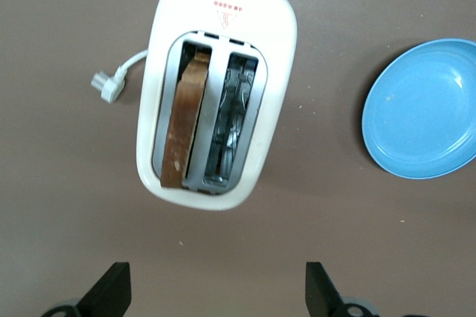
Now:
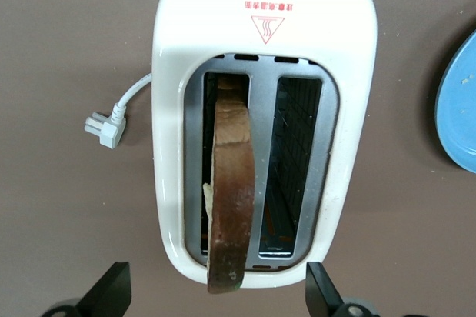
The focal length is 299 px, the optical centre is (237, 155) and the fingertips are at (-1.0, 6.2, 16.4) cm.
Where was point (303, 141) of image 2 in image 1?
[244, 102]
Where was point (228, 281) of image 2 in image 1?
[173, 169]
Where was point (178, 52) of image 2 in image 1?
[168, 26]
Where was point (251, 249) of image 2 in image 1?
[198, 174]
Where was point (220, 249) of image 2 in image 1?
[171, 142]
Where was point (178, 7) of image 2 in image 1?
out of view
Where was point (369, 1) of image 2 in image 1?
[292, 15]
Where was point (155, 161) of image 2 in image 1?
[141, 102]
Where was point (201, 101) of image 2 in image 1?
[178, 61]
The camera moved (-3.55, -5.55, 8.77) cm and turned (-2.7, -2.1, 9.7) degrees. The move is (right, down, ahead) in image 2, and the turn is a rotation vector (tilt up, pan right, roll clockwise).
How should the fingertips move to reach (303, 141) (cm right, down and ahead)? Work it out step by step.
Match in image 1: (244, 102)
Lens distortion: small
Without the rotation = (244, 102) rotated by (2.7, 2.1, -9.7) degrees = (245, 86)
Disparity in x = 245 - 303 = -58 px
Pixels from centre = 245 - 237 = 8 px
Depth = (focal length · move right - pixels from centre · move ahead) / disparity = (299 · (-3.55) - 8 · 8.77) / (-58) = (-1061.45 - 70.16) / (-58) = -1131.61 / (-58) = 19.5 cm
Right of the camera = (x - centre x) · depth / focal length = (303 - 237) · 19.5 / 299 = 4.3 cm
Down from the camera = (y - centre y) · depth / focal length = (141 - 155) · 19.5 / 299 = -0.9 cm
From the fingertips = (right, down, depth) - fingertips = (4.3, -0.9, 19.5) - (-1.0, 6.2, 16.4) = (5.3, -7.1, 3.1) cm
Would closing now pinch that exact spot? no
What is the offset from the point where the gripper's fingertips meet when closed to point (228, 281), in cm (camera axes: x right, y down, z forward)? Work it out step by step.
Match in image 1: (173, 169)
Lens distortion: small
Without the rotation = (173, 169) rotated by (2.7, 2.1, -9.7) degrees = (186, 164)
Disparity in y = 164 - 281 = -117 px
Pixels from centre = 164 - 155 = 9 px
Depth = (focal length · move down - pixels from centre · move ahead) / disparity = (299 · (-5.55) - 9 · 8.77) / (-117) = (-1659.45 - 78.93) / (-117) = -1738.38 / (-117) = 14.9 cm
Right of the camera = (x - centre x) · depth / focal length = (228 - 237) · 14.9 / 299 = -0.4 cm
Down from the camera = (y - centre y) · depth / focal length = (281 - 155) · 14.9 / 299 = 6.3 cm
From the fingertips = (right, down, depth) - fingertips = (-0.4, 6.3, 14.9) - (-1.0, 6.2, 16.4) = (0.6, 0.1, -1.5) cm
Would closing now pinch that exact spot? yes
